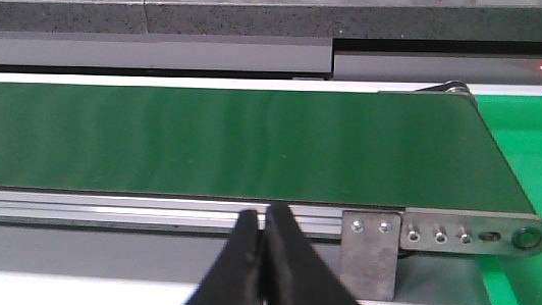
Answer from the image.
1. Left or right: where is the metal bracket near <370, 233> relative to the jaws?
Right.
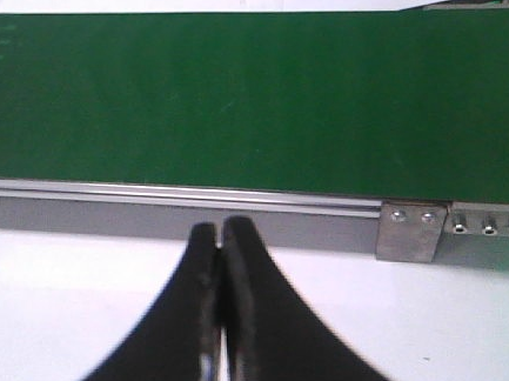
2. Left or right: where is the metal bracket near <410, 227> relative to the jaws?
Right.
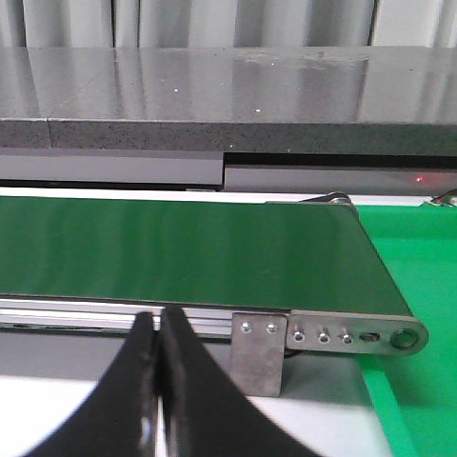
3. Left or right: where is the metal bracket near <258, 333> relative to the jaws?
Right.
